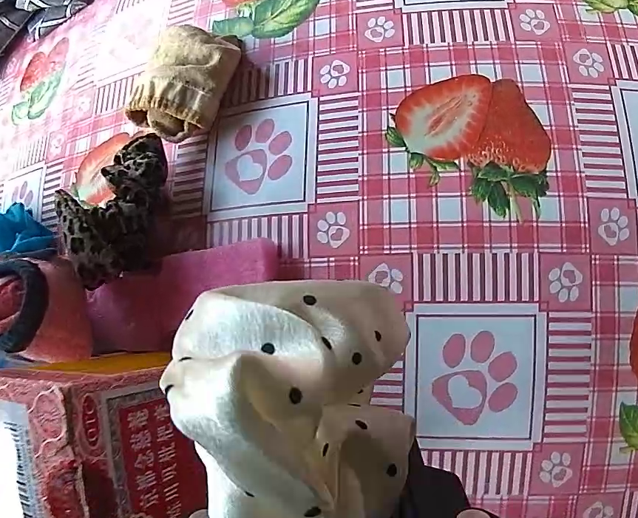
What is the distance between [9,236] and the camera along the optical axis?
0.297 m

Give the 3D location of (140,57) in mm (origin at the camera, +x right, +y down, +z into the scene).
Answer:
(-139, -161, 314)

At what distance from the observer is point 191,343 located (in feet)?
0.264

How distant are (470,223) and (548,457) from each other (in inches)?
5.06

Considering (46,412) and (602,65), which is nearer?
(46,412)

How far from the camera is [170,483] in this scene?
0.480 feet

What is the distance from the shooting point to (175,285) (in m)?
0.253

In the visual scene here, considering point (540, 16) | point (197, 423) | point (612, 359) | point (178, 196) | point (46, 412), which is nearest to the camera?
point (197, 423)

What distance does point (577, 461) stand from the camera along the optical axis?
0.191 metres

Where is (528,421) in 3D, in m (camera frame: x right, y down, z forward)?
(0.107, 0.080, 0.203)

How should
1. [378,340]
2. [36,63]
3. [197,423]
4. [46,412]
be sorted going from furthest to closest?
1. [36,63]
2. [46,412]
3. [378,340]
4. [197,423]

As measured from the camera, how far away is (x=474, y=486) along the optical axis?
0.207 m

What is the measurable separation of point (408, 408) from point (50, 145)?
352mm

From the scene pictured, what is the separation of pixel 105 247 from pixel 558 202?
235mm

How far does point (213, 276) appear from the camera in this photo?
24.5 cm

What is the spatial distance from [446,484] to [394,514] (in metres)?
0.013

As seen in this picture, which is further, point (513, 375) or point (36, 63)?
point (36, 63)

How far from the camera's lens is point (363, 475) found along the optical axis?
3.02 inches

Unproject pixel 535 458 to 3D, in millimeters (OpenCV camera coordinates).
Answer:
(112, 100, 199)

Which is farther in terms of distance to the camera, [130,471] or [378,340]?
[130,471]

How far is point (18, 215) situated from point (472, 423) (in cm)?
35.1

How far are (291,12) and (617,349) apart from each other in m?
0.281

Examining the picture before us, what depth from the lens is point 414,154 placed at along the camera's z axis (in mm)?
238
